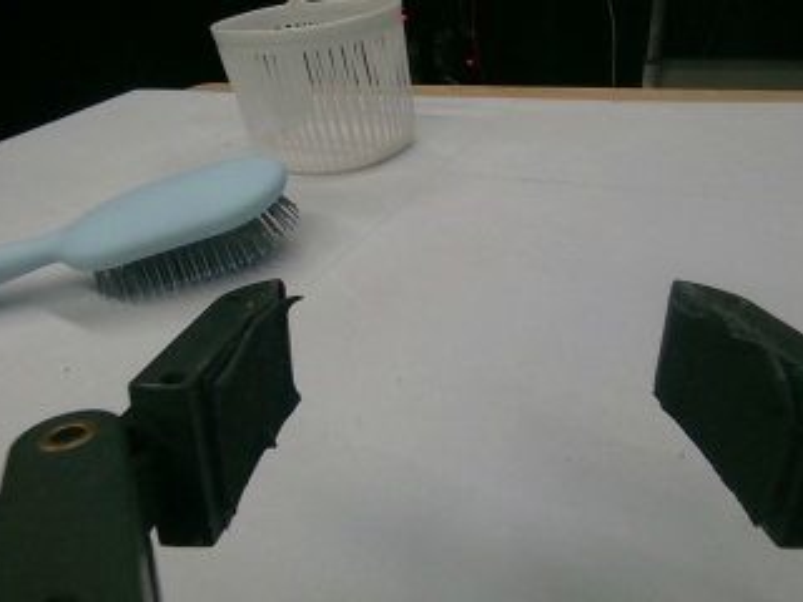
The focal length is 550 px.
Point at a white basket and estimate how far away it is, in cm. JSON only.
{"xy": [314, 61], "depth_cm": 32.3}
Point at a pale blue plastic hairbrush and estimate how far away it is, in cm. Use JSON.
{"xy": [189, 227], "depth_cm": 24.8}
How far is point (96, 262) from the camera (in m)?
0.25
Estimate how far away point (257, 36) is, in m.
0.32
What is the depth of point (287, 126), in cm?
35.7
